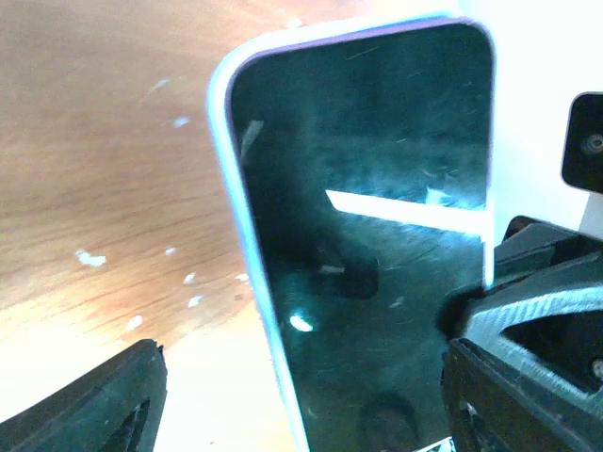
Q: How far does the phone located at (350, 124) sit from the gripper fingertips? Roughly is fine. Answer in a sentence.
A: The distance from the fingertips to the phone located at (350, 124) is 6 centimeters.
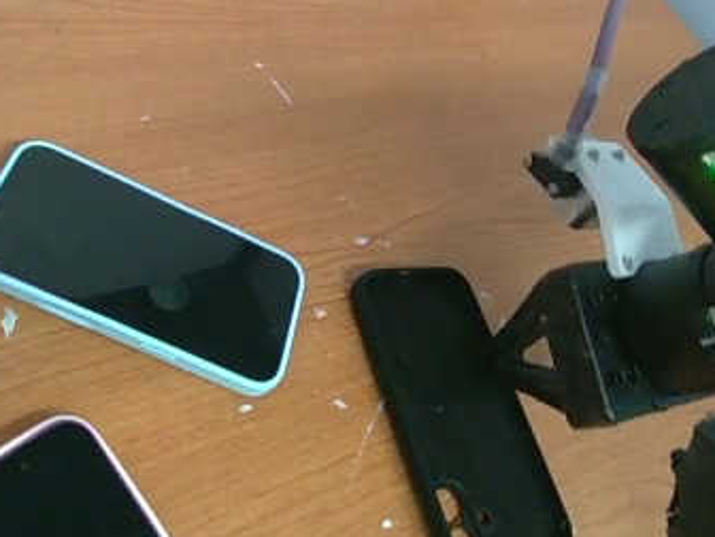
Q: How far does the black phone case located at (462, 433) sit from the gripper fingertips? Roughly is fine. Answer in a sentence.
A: The distance from the fingertips to the black phone case located at (462, 433) is 34 centimeters.
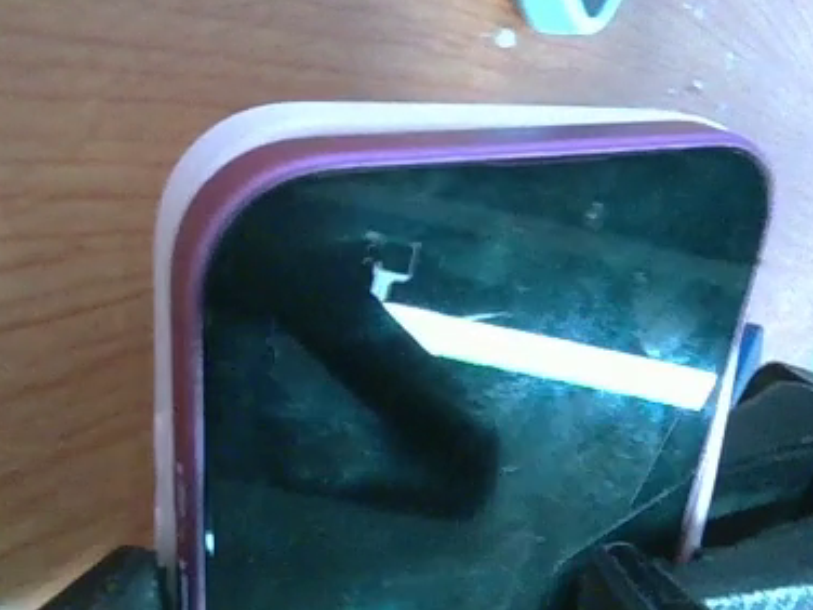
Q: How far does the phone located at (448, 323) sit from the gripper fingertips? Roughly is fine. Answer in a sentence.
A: The distance from the fingertips to the phone located at (448, 323) is 3 centimeters.
